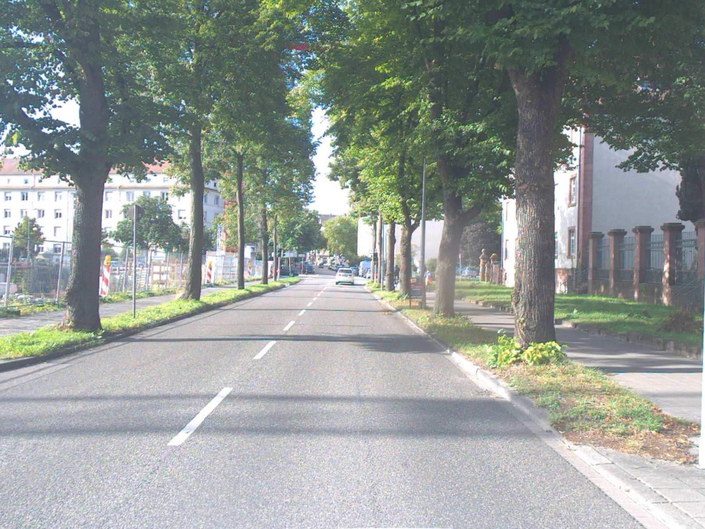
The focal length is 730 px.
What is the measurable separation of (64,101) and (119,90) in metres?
1.78

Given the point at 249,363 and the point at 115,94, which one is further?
the point at 115,94

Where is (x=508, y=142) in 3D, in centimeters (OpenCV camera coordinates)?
(410, -305, 1896)

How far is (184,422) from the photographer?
7211mm

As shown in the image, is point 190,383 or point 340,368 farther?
point 340,368

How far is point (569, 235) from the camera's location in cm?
4873

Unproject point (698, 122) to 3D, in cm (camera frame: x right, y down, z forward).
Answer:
(845, -330, 1755)

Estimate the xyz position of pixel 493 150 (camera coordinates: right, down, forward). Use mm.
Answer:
(3839, -2952, 19690)

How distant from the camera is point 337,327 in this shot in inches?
784

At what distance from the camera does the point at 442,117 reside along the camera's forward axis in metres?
20.3

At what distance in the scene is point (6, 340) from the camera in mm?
13825

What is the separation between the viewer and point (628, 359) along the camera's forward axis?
12.6 meters

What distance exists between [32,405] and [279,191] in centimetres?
4426

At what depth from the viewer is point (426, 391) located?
951 centimetres

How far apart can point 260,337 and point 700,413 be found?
10.6 metres

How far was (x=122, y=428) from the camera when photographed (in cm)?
704

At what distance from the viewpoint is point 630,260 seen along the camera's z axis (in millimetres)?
45968

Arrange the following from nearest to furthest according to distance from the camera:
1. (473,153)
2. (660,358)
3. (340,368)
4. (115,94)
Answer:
(340,368) < (660,358) < (115,94) < (473,153)

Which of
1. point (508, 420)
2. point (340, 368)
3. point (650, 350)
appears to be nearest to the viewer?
point (508, 420)

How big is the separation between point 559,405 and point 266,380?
4.10 meters

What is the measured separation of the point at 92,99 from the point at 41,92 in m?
2.67

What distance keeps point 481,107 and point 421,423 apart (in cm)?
1480
